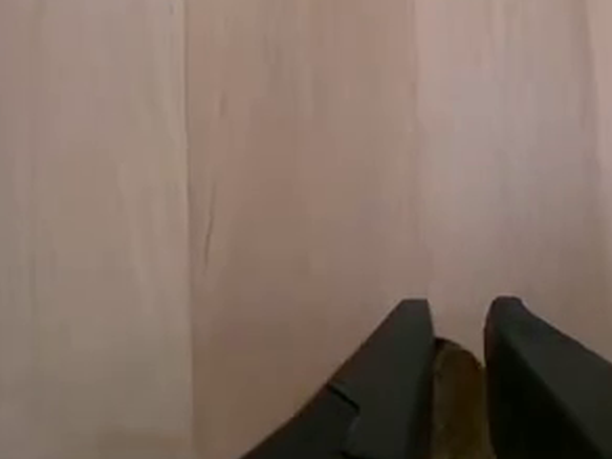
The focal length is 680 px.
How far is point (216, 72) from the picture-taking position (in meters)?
0.146

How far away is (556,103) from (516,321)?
0.168ft

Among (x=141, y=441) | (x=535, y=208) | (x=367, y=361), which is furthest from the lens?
(x=141, y=441)

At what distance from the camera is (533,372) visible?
7.7cm

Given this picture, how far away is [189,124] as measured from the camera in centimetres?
14.7

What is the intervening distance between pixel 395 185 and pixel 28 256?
0.082 m

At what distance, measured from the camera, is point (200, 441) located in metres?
0.141

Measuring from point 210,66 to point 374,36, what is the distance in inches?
1.39

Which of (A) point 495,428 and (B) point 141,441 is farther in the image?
(B) point 141,441

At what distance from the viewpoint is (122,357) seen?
0.486 ft

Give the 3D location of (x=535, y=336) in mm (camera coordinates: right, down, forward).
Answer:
(30, 14, 87)

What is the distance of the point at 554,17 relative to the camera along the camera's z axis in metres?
0.125

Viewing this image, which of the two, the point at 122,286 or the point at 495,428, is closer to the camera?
the point at 495,428

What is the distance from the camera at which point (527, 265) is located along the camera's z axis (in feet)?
0.406

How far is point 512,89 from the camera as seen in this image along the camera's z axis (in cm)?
12.7

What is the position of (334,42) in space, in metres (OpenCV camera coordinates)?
(0.006, -0.038, 0.139)

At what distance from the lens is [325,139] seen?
13.8 cm

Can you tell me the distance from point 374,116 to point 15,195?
8.2 centimetres

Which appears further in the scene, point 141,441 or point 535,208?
point 141,441

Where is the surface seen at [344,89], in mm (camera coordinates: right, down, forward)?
(8, -28, 137)

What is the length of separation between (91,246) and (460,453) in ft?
0.287

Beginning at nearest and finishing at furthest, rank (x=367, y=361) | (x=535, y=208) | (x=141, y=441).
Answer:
(x=367, y=361), (x=535, y=208), (x=141, y=441)

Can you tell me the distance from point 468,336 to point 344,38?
6.4cm
